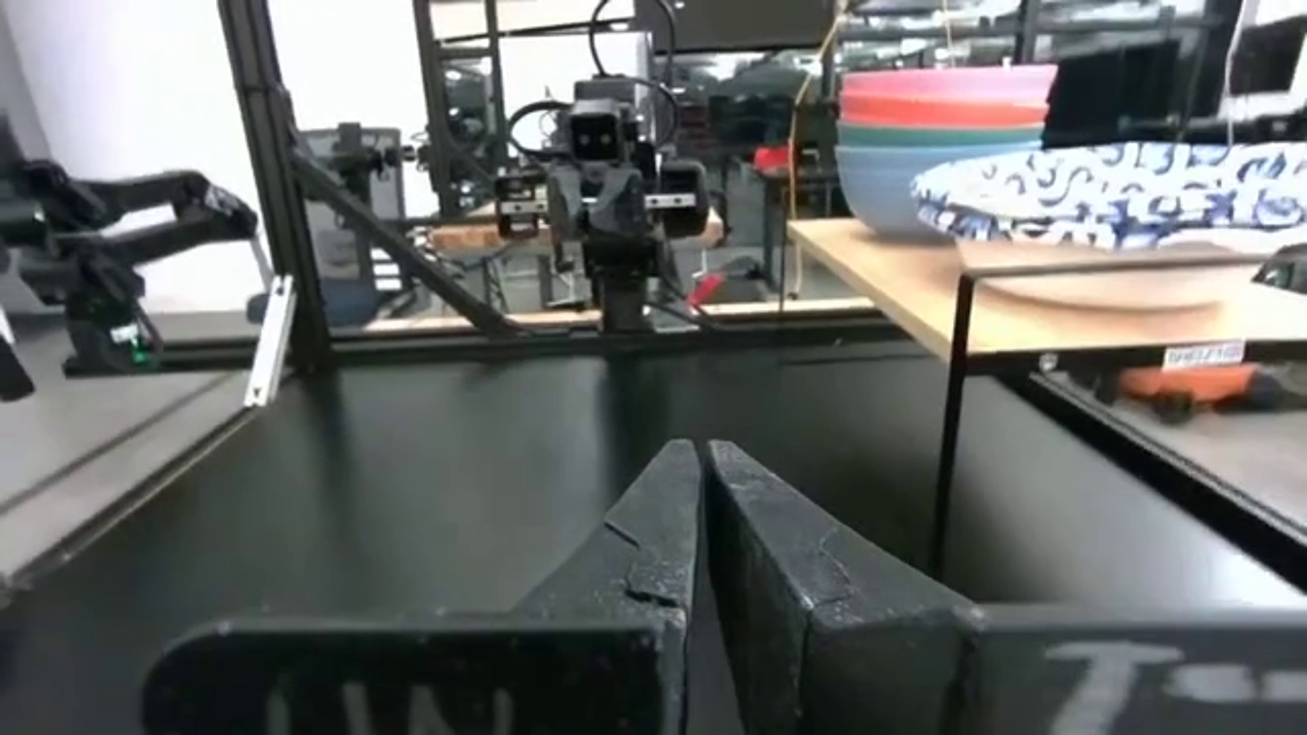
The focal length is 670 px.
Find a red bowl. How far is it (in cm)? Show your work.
Location: (868, 111)
Edges: (839, 108), (1043, 119)
Size in the image = √((1043 − 839)² + (119 − 108)²) = 204 px
Physical size ≈ 13.8 cm
Distance = focal length × physical size / size in the image = 670 × 13.8 / 204 = 45.3 cm
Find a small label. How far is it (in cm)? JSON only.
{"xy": [1222, 354], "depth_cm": 27.0}
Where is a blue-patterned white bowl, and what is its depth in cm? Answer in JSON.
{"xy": [969, 194], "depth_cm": 32.6}
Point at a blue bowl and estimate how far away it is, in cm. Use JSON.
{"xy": [879, 170], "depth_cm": 47.9}
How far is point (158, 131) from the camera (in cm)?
320.3
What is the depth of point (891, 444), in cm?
51.3
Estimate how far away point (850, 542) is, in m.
0.072
